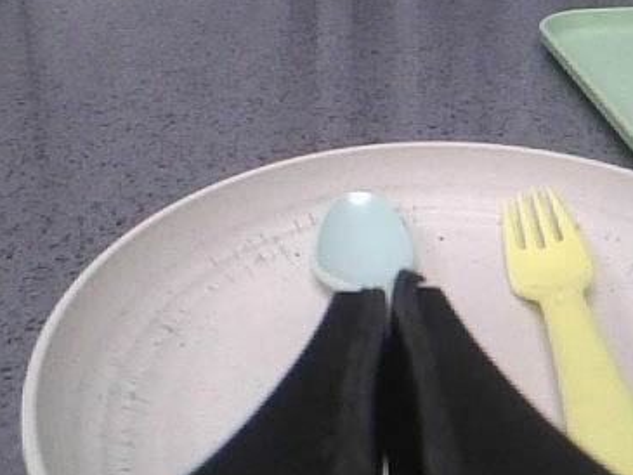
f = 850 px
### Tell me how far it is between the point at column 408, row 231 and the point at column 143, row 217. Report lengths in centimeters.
Best guess: 10.4 cm.

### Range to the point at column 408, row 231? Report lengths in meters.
Looks like 0.289 m.

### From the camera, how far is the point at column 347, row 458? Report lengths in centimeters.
Its depth is about 7.8 cm.

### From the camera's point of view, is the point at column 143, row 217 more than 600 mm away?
no

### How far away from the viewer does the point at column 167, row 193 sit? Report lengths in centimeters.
It's about 34.3 cm away.

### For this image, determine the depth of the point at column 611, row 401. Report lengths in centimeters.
20.9 cm.

